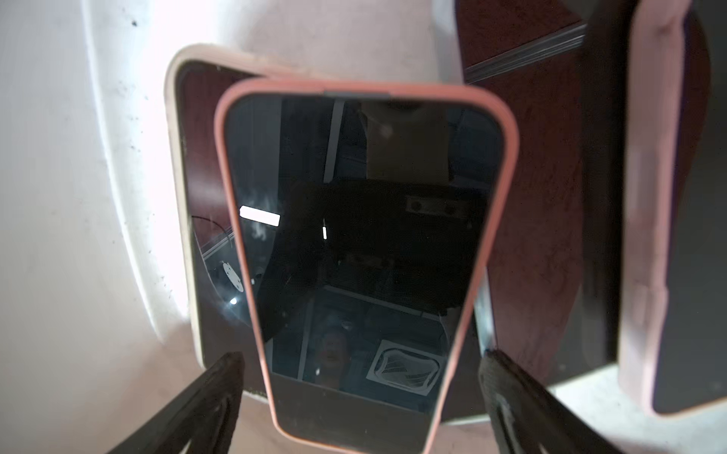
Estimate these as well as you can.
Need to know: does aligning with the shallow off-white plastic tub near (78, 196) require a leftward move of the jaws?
Yep.
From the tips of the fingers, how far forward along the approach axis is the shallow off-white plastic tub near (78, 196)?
4.1 cm.
